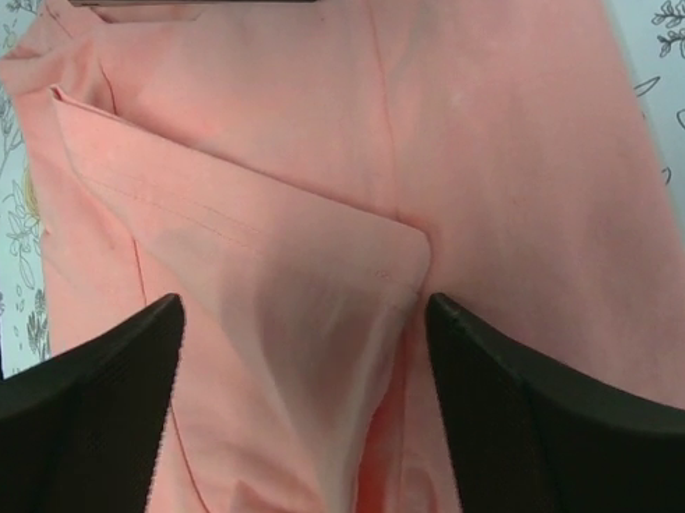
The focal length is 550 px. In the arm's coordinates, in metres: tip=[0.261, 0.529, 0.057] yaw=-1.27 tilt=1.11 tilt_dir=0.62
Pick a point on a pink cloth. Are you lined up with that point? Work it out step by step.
Pink cloth: pixel (300, 166)
Spot straight below the gripper: (327, 305)
Error right in the image ≈ -0.018 m
Error up in the image ≈ 0.047 m
Image right, in the arm's axes = (cos(yaw), sin(yaw)) = (cos(-1.27), sin(-1.27)) = (0.296, -0.955)
Image up, in the arm's axes = (-sin(yaw), cos(yaw)) = (0.955, 0.296)
Move = error right * image right + error up * image up = -0.018 * (0.296, -0.955) + 0.047 * (0.955, 0.296) = (0.040, 0.031) m
Target = tip + move = (0.261, 0.529) + (0.040, 0.031) = (0.301, 0.560) m
Distance to move = sqrt(0.040^2 + 0.031^2) = 0.051 m
Lined up (within 0.02 m)? 0.051 >= 0.02, so no
